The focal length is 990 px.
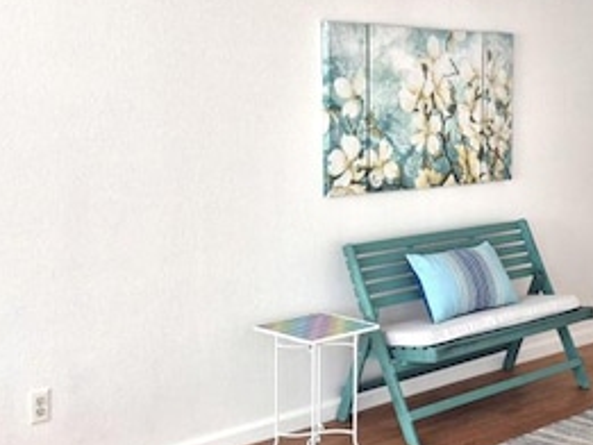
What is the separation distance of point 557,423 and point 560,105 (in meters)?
1.86

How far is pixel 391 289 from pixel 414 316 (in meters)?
0.36

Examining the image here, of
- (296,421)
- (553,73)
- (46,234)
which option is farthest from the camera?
(553,73)

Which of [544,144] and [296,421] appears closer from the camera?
[296,421]

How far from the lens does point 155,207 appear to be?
3822 millimetres

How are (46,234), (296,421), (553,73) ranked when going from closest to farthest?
1. (46,234)
2. (296,421)
3. (553,73)

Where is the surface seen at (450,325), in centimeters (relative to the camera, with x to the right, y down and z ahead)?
(66, 44, 419)

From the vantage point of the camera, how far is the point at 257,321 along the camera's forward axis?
13.6ft

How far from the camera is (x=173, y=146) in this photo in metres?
3.85

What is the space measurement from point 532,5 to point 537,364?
1.90m

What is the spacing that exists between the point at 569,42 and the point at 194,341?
2.72 metres

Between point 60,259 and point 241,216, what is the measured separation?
2.51 ft

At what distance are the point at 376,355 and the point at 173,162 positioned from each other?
120cm

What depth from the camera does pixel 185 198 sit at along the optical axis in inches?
154

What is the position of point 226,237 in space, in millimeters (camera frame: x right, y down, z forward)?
(-270, 56, 4028)

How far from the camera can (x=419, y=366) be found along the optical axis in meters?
4.17

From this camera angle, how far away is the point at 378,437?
4.20 meters

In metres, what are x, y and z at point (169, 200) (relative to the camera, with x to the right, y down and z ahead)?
(-0.47, -0.08, 3.86)

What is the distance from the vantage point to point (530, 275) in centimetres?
495

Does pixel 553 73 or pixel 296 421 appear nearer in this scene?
pixel 296 421

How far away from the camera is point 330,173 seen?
170 inches

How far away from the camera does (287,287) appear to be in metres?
4.24

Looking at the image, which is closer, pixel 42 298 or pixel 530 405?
pixel 42 298
